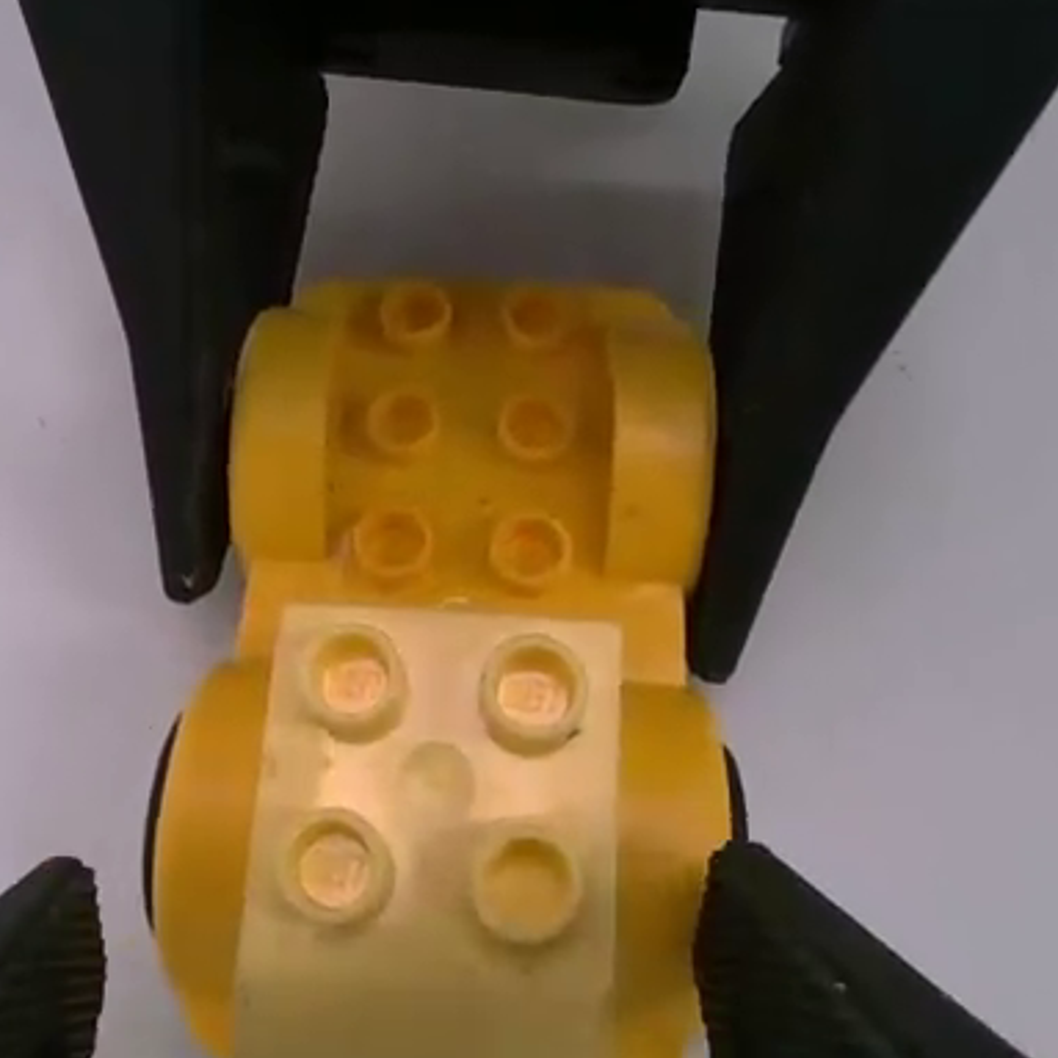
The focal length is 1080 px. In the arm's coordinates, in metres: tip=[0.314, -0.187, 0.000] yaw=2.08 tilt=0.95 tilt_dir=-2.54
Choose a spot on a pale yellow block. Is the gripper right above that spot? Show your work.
Pale yellow block: at (432, 1031)
Where the gripper would land: (402, 910)
Offset right in the picture ≈ 0.003 m
Offset up in the picture ≈ -0.010 m
Picture right, in the arm's axes = (cos(yaw), sin(yaw)) = (cos(2.08), sin(2.08)) = (-0.487, 0.873)
Picture up, in the arm's axes = (-sin(yaw), cos(yaw)) = (-0.873, -0.487)
Move = offset right * picture right + offset up * picture up = 0.003 * (-0.487, 0.873) + (-0.010) * (-0.873, -0.487) = (0.007, 0.007) m
Target = tip + move = (0.314, -0.187) + (0.007, 0.007) = (0.321, -0.180) m
Length of the move = sqrt(0.007^2 + 0.007^2) = 0.010 m
Lined up (within 0.02 m)? 0.010 < 0.02, so yes
